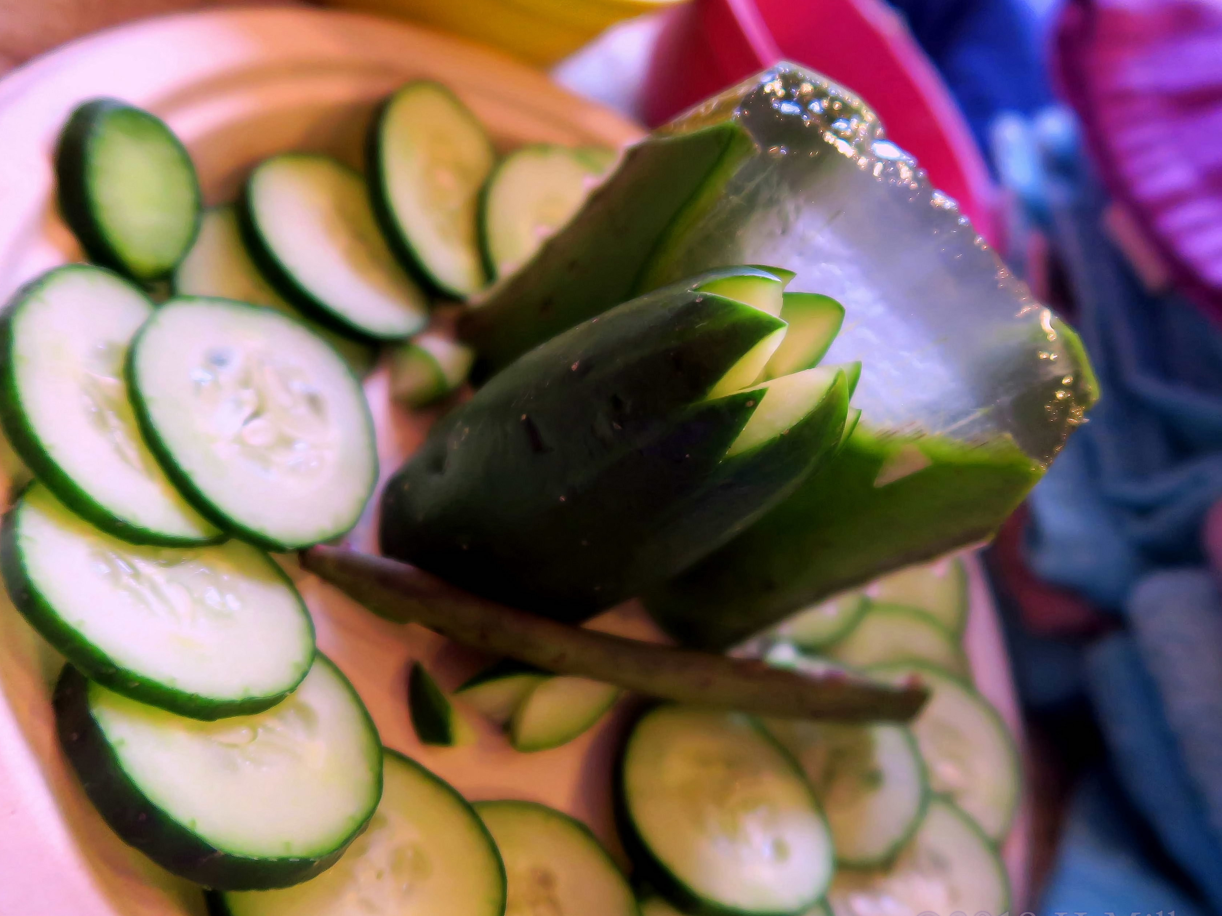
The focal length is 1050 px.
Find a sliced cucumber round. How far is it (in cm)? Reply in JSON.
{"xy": [227, 779], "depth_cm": 15.6}
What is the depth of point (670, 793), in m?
0.207
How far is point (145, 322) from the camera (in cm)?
17.8
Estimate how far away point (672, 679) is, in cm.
20.5
